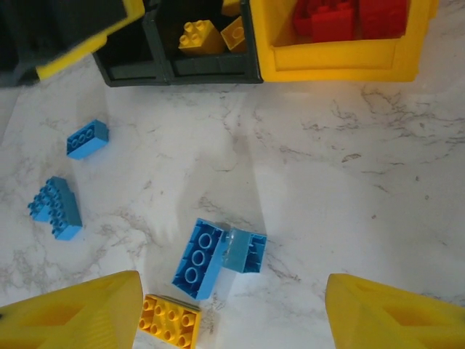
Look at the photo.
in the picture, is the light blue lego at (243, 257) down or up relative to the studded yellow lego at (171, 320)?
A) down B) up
B)
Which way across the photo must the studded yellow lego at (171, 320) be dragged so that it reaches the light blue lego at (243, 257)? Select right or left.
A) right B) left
A)
